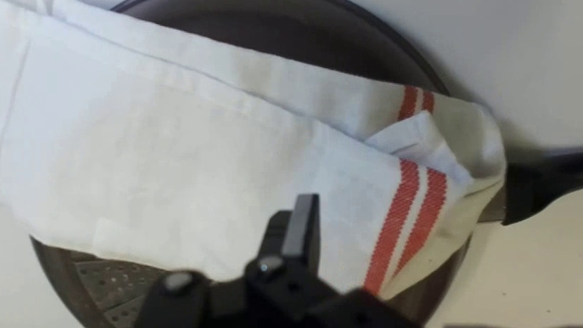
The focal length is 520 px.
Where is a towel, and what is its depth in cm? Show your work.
Pixel: (178, 161)
Edges: (149, 266), (214, 41)
Size in the image = sqrt((214 - 149)^2 + (266 - 41)^2) = 234 px
Physical size: about 14.4 cm
Depth = focal length * physical size / size in the image = 520 * 14.4 / 234 = 32.0 cm
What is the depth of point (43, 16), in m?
0.302
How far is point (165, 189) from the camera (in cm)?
30.6
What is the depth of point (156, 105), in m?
0.292
